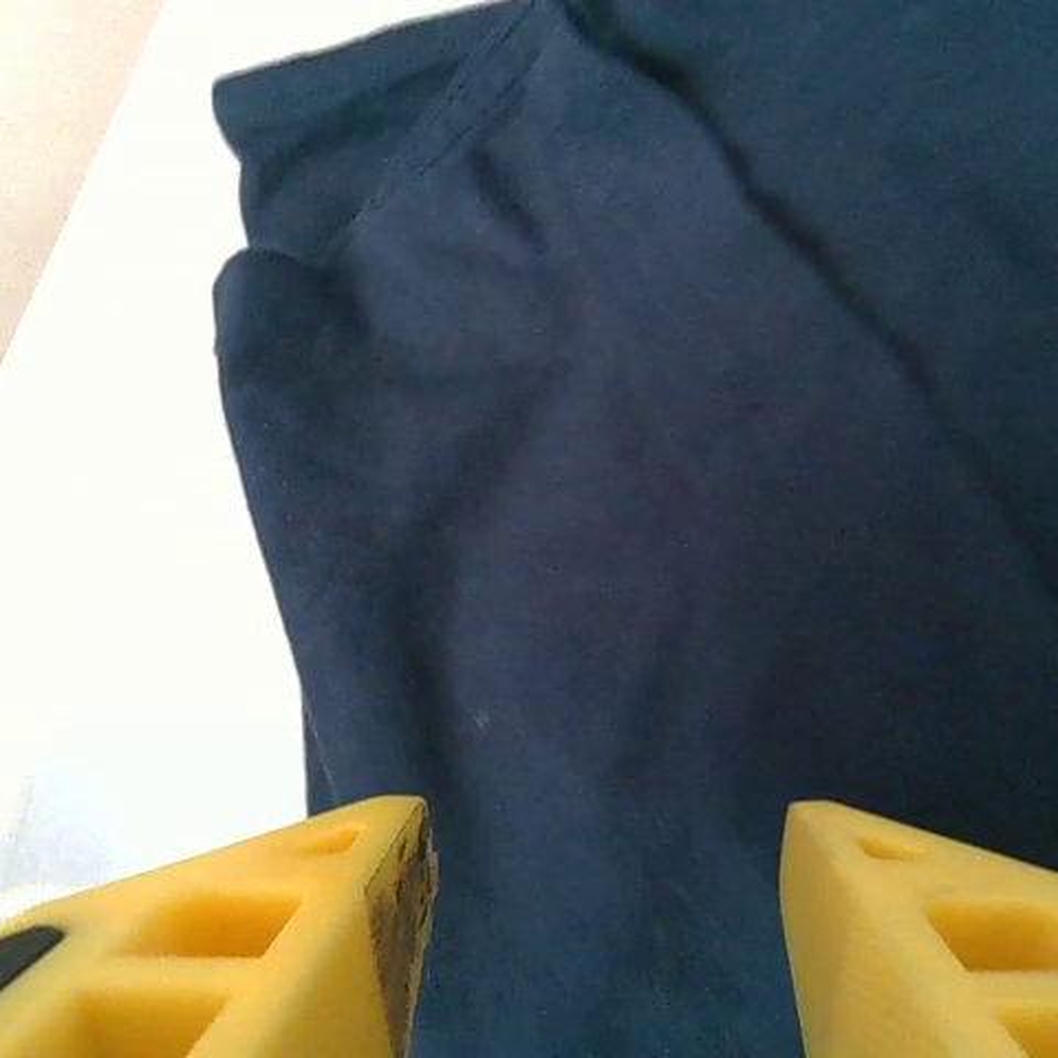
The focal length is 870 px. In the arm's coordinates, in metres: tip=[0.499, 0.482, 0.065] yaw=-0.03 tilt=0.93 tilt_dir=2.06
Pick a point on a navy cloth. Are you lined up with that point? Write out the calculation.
Navy cloth: at (768, 406)
Going straight down, the gripper lands at: (720, 831)
Gap right in the image: about 0.009 m
Gap up in the image: about 0.060 m
Image right, in the arm's axes = (cos(yaw), sin(yaw)) = (cos(-0.03), sin(-0.03)) = (1.000, -0.030)
Image up, in the arm's axes = (-sin(yaw), cos(yaw)) = (0.030, 1.000)
Move = gap right * image right + gap up * image up = 0.009 * (1.000, -0.030) + 0.060 * (0.030, 1.000) = (0.011, 0.060) m
Target = tip + move = (0.499, 0.482) + (0.011, 0.060) = (0.510, 0.542) m
Distance to move = sqrt(0.011^2 + 0.060^2) = 0.061 m
Lined up (within 0.02 m)? 0.061 >= 0.02, so no
